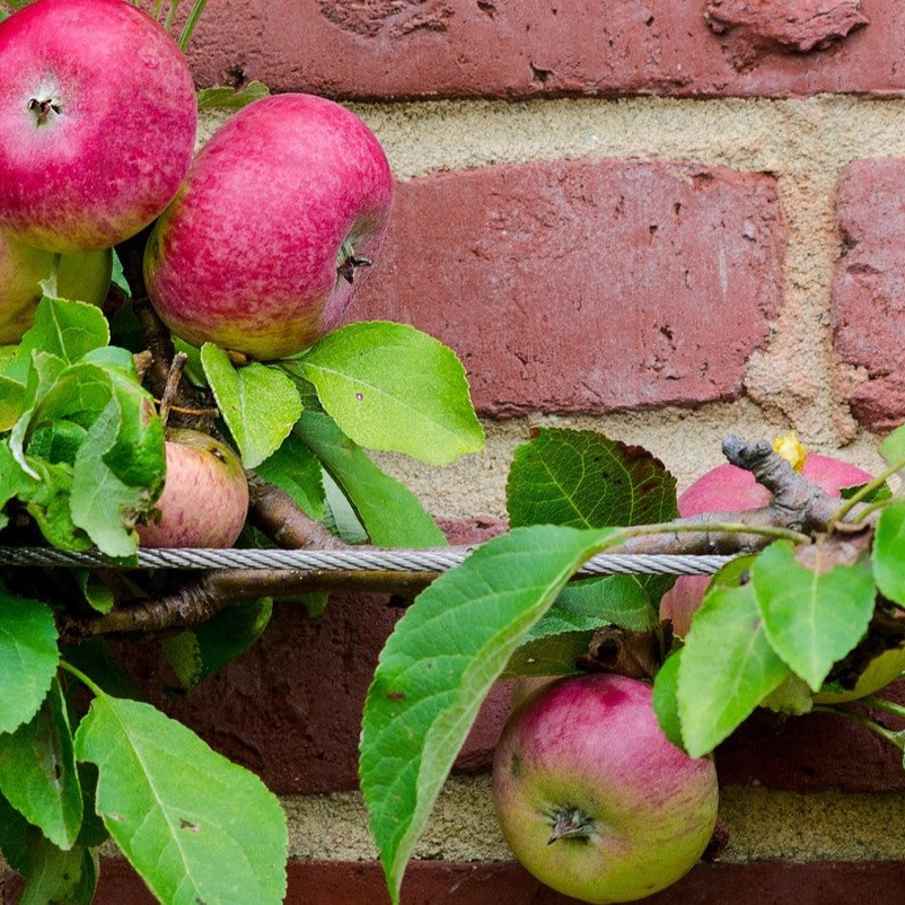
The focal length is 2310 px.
- Tell me the distance from the camera to the red brick located at (587,280).
A) 64.9 cm
B) 134.7 cm
- A
- Tell me if point (183,200) is farther away than point (815,286).
A) Yes
B) No
- B
- Give me the range from the camera to the red apple located at (270,228).
A) 55.1 cm
B) 107.1 cm
- A
